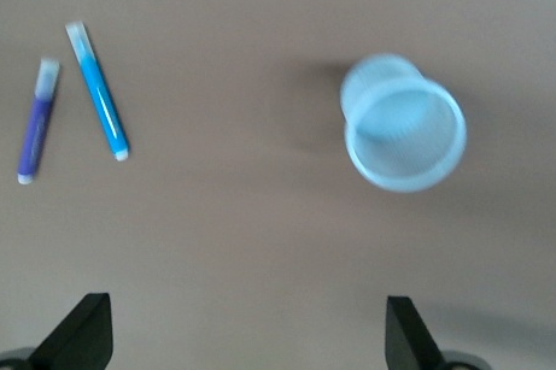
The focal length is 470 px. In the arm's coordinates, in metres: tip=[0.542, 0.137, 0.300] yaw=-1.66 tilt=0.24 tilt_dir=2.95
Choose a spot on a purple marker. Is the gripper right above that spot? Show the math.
Purple marker: pixel (50, 66)
Where the gripper would land: (277, 91)
Offset right in the image: about -0.213 m
Offset up in the image: about 0.027 m
Image right, in the arm's axes = (cos(yaw), sin(yaw)) = (cos(-1.66), sin(-1.66)) = (-0.089, -0.996)
Image up, in the arm's axes = (-sin(yaw), cos(yaw)) = (0.996, -0.089)
Move = offset right * image right + offset up * image up = -0.213 * (-0.089, -0.996) + 0.027 * (0.996, -0.089) = (0.046, 0.210) m
Goal = tip + move = (0.542, 0.137) + (0.046, 0.210) = (0.588, 0.347) m
Distance to move = sqrt(0.046^2 + 0.210^2) = 0.215 m
Lined up (within 0.02 m)? 0.215 >= 0.02, so no
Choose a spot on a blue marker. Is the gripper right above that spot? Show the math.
Blue marker: pixel (77, 33)
Where the gripper would land: (277, 91)
Offset right in the image: about -0.181 m
Offset up in the image: about 0.058 m
Image right, in the arm's axes = (cos(yaw), sin(yaw)) = (cos(-1.66), sin(-1.66)) = (-0.089, -0.996)
Image up, in the arm's axes = (-sin(yaw), cos(yaw)) = (0.996, -0.089)
Move = offset right * image right + offset up * image up = -0.181 * (-0.089, -0.996) + 0.058 * (0.996, -0.089) = (0.074, 0.175) m
Goal = tip + move = (0.542, 0.137) + (0.074, 0.175) = (0.616, 0.312) m
Distance to move = sqrt(0.074^2 + 0.175^2) = 0.190 m
Lined up (within 0.02 m)? 0.190 >= 0.02, so no
